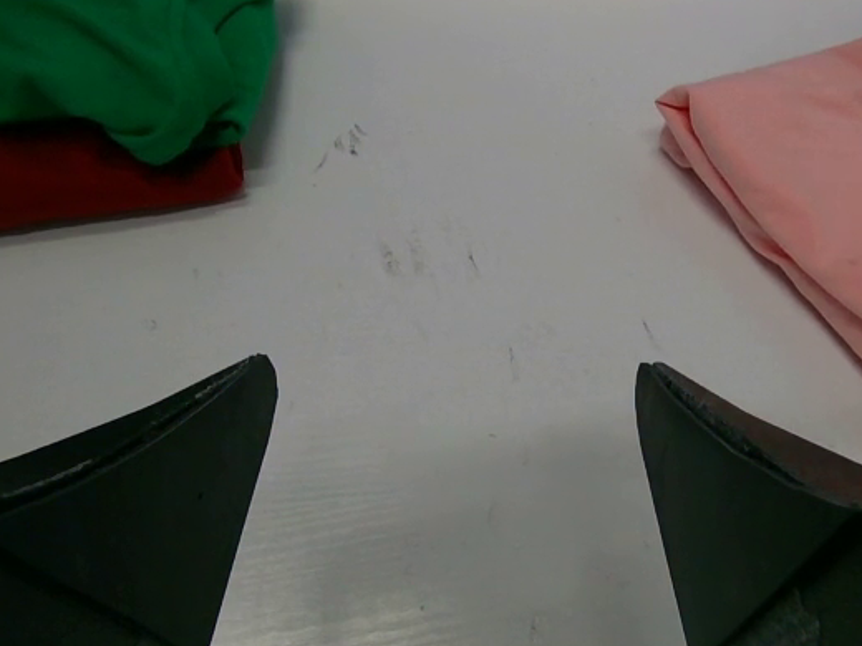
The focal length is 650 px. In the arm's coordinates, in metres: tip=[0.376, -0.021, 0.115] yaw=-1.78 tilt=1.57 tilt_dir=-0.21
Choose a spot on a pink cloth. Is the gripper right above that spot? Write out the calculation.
Pink cloth: at (854, 159)
Going straight down, the gripper lands at: (443, 532)
Error right in the image ~ 0.199 m
Error up in the image ~ 0.183 m
Image right, in the arm's axes = (cos(yaw), sin(yaw)) = (cos(-1.78), sin(-1.78)) = (-0.208, -0.978)
Image up, in the arm's axes = (-sin(yaw), cos(yaw)) = (0.978, -0.208)
Move = error right * image right + error up * image up = 0.199 * (-0.208, -0.978) + 0.183 * (0.978, -0.208) = (0.138, -0.233) m
New position = tip + move = (0.376, -0.021) + (0.138, -0.233) = (0.514, -0.254) m
Length of the move = sqrt(0.138**2 + (-0.233)**2) = 0.271 m
Lined up (within 0.02 m)? 0.271 >= 0.02, so no
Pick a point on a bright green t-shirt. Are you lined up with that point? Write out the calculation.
Bright green t-shirt: at (118, 12)
Going straight down, the gripper lands at: (443, 532)
Error right in the image ~ -0.159 m
Error up in the image ~ 0.201 m
Image right, in the arm's axes = (cos(yaw), sin(yaw)) = (cos(-1.78), sin(-1.78)) = (-0.208, -0.978)
Image up, in the arm's axes = (-sin(yaw), cos(yaw)) = (0.978, -0.208)
Move = error right * image right + error up * image up = -0.159 * (-0.208, -0.978) + 0.201 * (0.978, -0.208) = (0.230, 0.114) m
New position = tip + move = (0.376, -0.021) + (0.230, 0.114) = (0.606, 0.093) m
Length of the move = sqrt(0.230**2 + 0.114**2) = 0.257 m
Lined up (within 0.02 m)? 0.257 >= 0.02, so no
